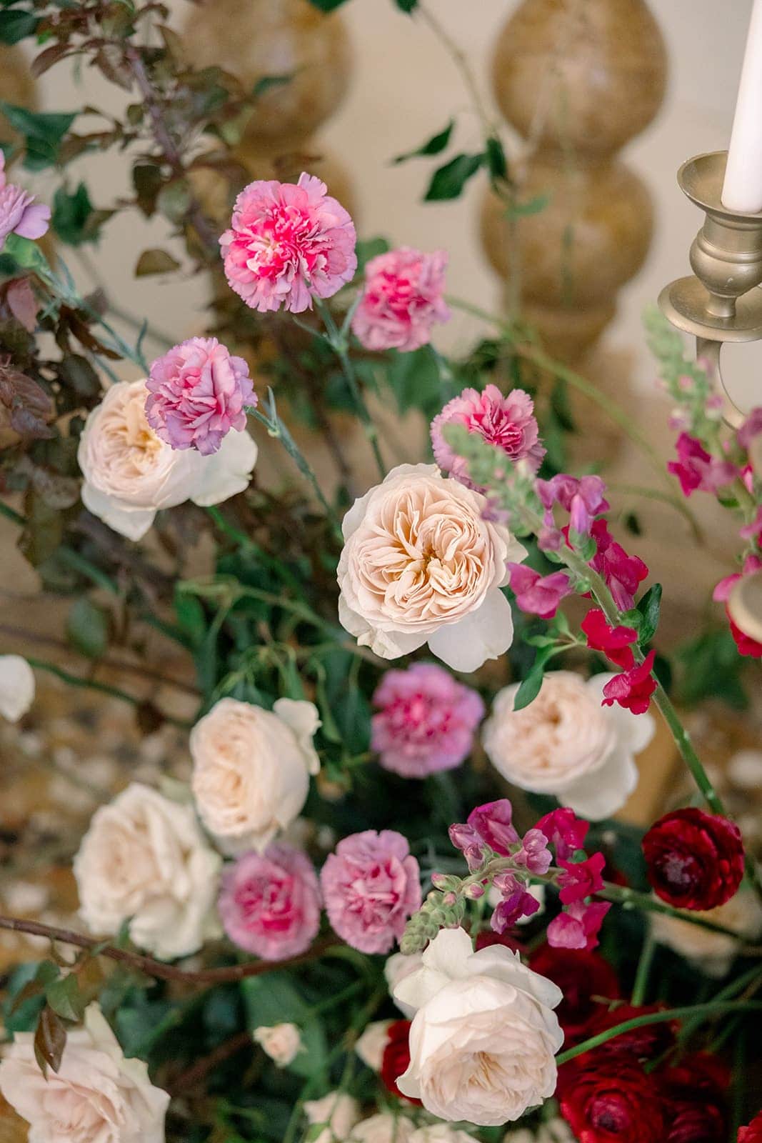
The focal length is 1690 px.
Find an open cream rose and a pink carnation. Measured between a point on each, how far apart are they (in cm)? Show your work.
Open cream rose: at (425, 569), depth ~ 76.2 cm
Pink carnation: at (288, 245), depth ~ 77.3 cm
Difference across the image ~ 16.1 cm
Depth difference = 77.3 - 76.2 = 1.1 cm
Total distance = sqrt(difference across the image**2 + depth difference**2) = sqrt(16.1**2 + 1.1**2) = 16.1 cm
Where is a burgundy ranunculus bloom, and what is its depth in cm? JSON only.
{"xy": [693, 859], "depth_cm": 85.2}
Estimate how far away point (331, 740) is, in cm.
104.6
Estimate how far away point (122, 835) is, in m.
1.047
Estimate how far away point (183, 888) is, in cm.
102.2
